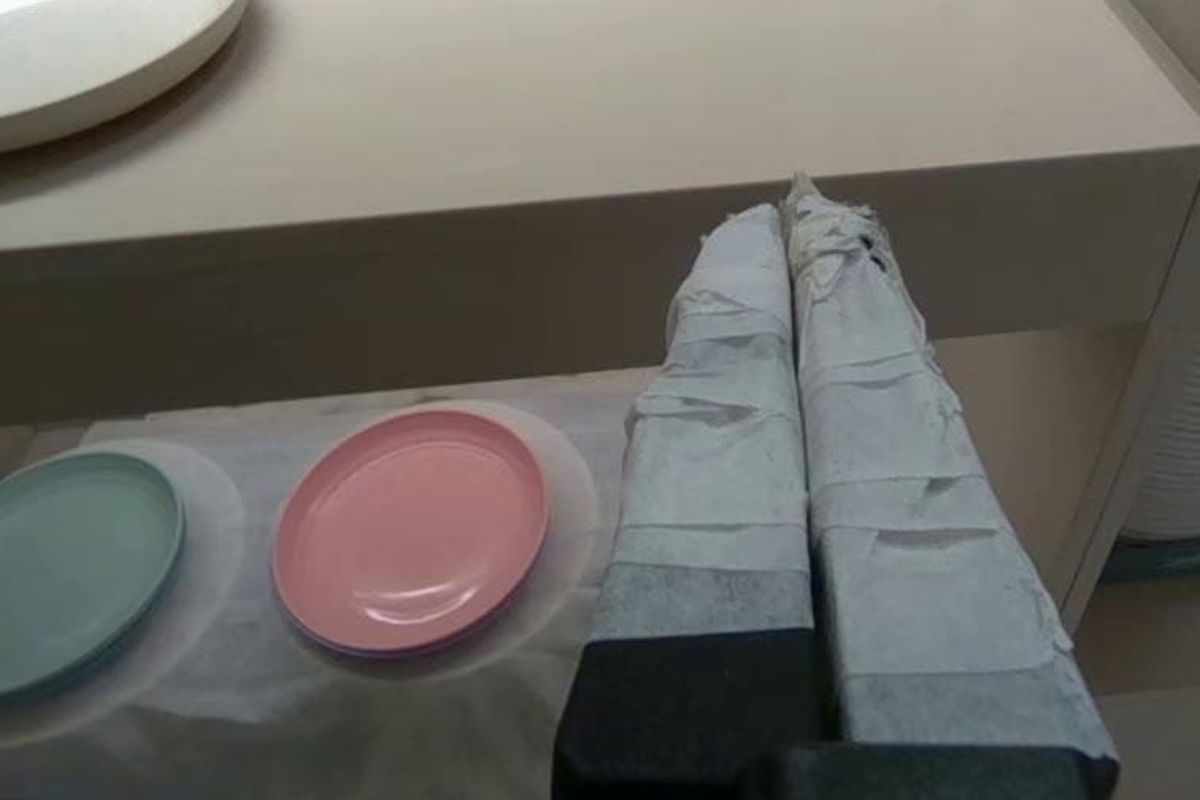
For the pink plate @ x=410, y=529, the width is 192 millimetres.
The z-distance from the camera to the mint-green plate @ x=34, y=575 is 721 millimetres.
